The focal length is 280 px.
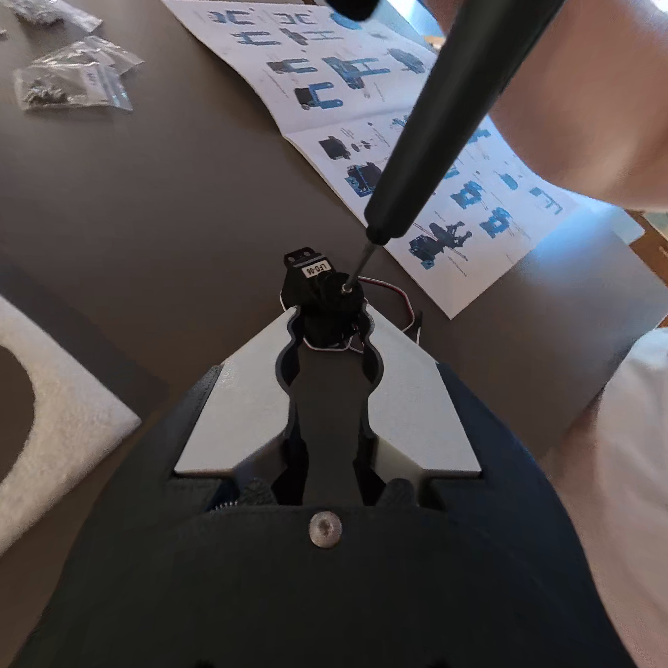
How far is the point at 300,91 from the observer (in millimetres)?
258

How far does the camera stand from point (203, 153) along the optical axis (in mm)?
208

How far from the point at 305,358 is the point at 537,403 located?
0.167 meters

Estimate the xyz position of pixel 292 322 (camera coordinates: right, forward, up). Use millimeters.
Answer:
(-18, 119, 5)

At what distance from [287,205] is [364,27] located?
36.1 centimetres

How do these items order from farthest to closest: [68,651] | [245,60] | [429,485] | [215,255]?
[245,60] > [215,255] > [429,485] > [68,651]

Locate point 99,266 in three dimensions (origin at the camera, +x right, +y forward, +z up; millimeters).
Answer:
(-129, 154, 37)

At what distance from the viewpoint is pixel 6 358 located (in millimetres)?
125

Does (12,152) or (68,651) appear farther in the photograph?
(12,152)

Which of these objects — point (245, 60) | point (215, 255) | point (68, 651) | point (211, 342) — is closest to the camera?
point (68, 651)

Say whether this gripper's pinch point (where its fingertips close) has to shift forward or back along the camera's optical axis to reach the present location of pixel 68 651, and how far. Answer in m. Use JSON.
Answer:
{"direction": "back", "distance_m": 0.114}

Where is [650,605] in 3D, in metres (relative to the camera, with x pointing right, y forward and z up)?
(0.149, 0.132, -0.128)

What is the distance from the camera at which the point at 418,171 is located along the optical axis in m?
0.076

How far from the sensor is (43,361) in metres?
0.119

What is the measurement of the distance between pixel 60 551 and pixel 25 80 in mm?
280

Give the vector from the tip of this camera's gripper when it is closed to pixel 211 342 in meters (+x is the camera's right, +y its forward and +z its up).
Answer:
(-0.067, 0.001, -0.019)

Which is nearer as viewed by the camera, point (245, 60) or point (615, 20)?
point (615, 20)

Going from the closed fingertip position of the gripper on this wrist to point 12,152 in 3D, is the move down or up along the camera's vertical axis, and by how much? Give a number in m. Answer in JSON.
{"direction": "up", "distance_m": 0.094}

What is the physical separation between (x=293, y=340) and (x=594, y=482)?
0.716 ft

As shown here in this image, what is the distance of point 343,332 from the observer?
5.52 inches

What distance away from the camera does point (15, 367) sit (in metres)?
0.125

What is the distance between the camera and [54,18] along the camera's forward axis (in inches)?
8.56

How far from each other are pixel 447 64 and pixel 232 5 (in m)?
0.411

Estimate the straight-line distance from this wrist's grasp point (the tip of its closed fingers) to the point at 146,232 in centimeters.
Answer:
12.3

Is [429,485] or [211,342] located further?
[211,342]

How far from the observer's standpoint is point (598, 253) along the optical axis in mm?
306

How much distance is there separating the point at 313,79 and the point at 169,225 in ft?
0.717
